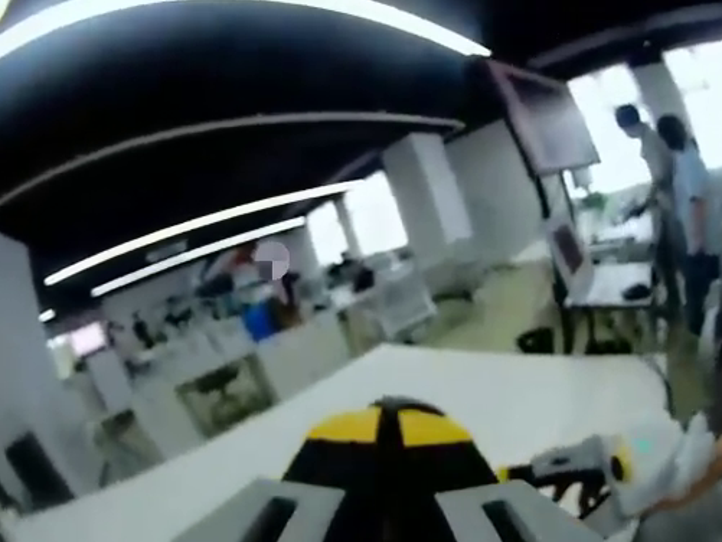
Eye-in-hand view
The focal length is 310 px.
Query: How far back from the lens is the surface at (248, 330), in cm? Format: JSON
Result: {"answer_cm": 248.0}
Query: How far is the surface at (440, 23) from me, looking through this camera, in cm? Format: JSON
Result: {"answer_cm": 161.6}
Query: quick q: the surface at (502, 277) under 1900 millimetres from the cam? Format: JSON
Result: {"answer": false}
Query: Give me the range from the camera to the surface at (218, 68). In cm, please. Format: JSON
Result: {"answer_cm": 192.9}
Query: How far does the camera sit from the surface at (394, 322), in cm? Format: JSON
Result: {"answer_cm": 246.3}
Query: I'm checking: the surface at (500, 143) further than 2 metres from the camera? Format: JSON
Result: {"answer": true}
